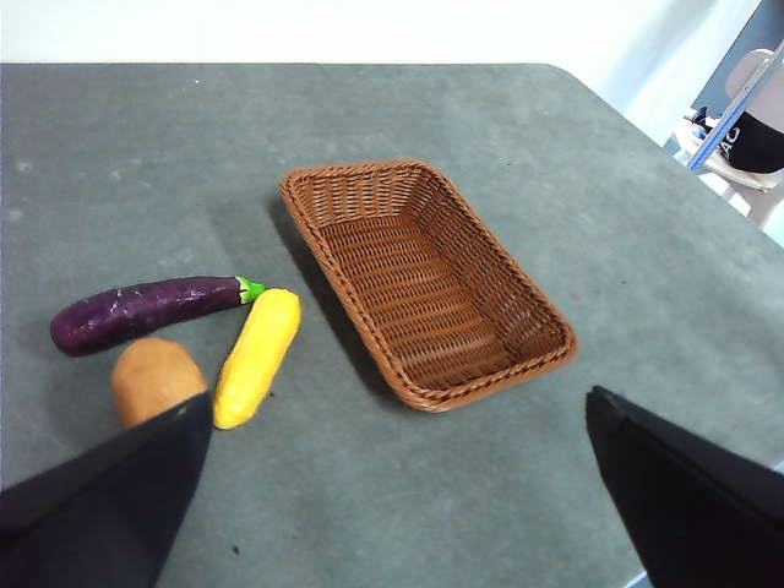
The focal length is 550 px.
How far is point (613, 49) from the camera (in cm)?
118.6
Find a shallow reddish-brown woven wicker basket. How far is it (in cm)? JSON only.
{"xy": [423, 276], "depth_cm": 58.8}
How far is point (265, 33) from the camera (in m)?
0.775
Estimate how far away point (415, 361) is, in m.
0.506
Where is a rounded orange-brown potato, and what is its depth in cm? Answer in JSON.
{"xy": [157, 379], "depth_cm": 37.1}
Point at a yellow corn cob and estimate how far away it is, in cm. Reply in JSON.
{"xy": [255, 355], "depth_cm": 43.0}
